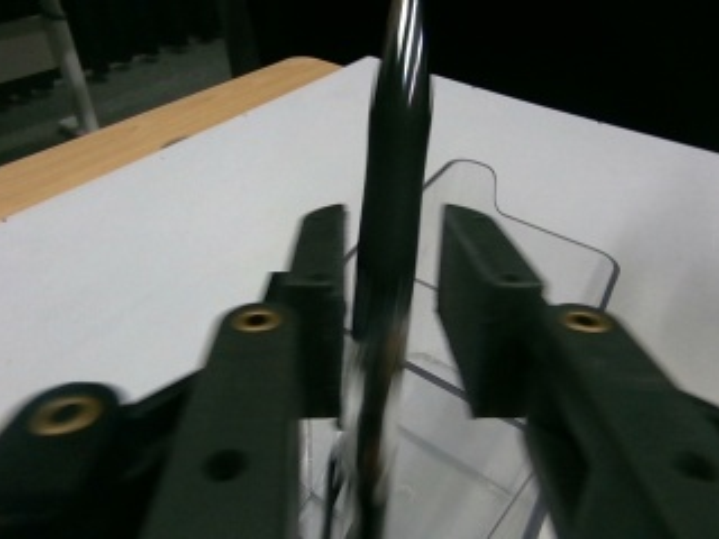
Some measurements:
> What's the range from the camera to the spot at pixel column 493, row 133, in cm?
41.7 cm
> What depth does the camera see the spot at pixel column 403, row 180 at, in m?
0.092 m
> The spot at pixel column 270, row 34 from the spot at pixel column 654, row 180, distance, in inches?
42.5 in
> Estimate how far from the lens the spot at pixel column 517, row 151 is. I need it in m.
0.393 m
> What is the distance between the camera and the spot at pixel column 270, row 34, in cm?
120.5 cm
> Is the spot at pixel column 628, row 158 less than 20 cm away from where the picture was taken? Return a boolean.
false
